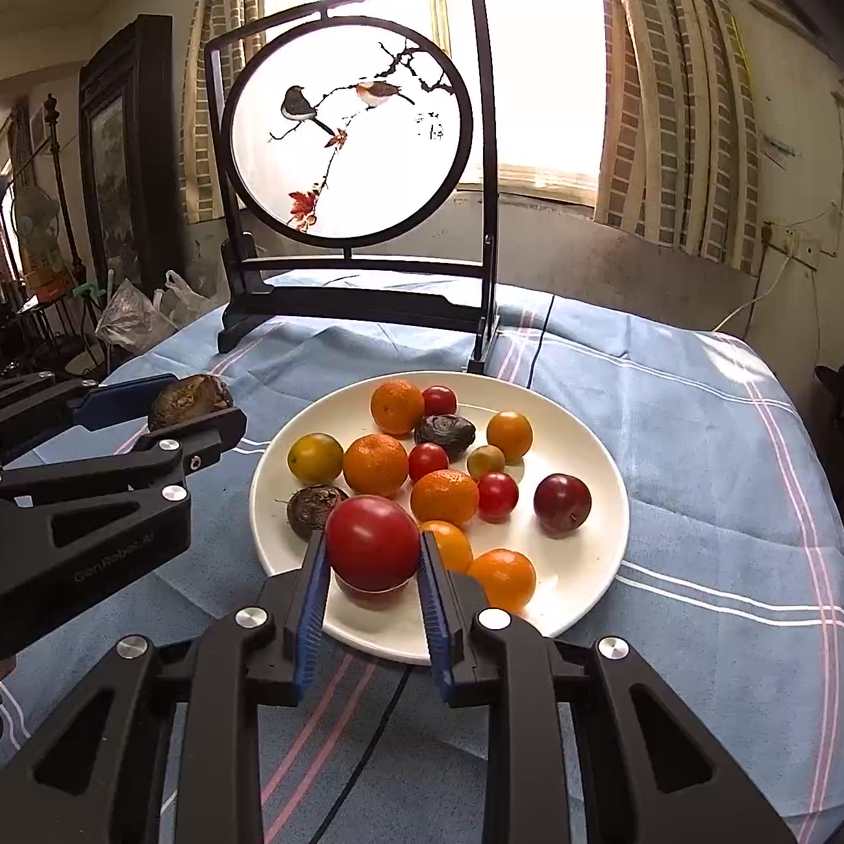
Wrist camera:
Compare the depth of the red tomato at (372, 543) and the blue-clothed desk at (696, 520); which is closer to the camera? the red tomato
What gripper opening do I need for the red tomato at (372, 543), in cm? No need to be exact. 3 cm
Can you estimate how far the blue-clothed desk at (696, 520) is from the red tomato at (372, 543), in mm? 291 mm
